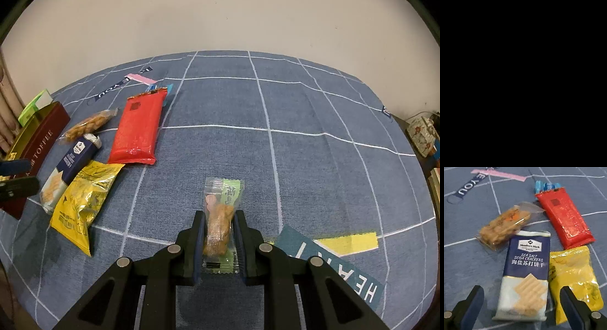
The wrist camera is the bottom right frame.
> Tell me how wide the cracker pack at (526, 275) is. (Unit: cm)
About 5.2 cm.
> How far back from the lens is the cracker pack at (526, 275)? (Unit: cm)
About 15.4 cm.
